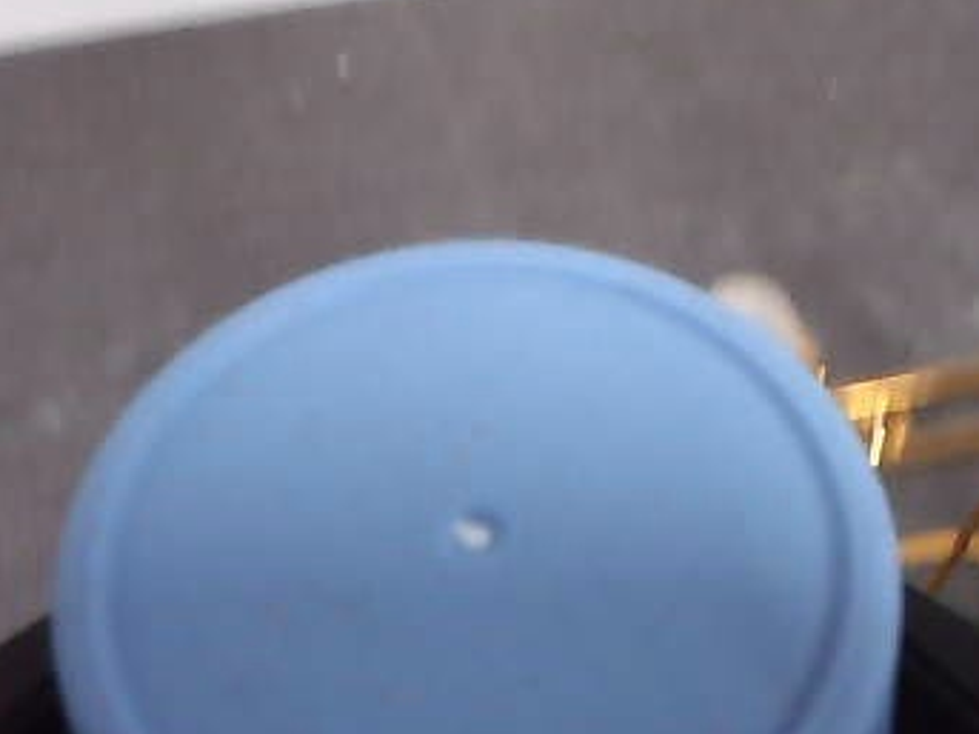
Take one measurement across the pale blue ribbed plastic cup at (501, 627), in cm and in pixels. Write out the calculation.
Actual span ≈ 5.6 cm
Edges: (55, 624), (897, 631)
Span in the image = √((897 - 55)² + (631 - 624)²) = 842 px
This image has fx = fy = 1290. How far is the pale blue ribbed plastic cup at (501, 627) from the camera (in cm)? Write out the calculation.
Depth = focal length · actual span / span in the image = 1290 · 5.6 / 842 = 8.6 cm
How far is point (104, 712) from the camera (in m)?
0.082
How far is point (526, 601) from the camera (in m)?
0.086
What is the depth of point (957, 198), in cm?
53.7
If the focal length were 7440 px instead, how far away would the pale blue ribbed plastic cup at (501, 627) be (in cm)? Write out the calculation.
Depth = focal length · actual span / span in the image = 7440 · 5.6 / 842 = 49.5 cm
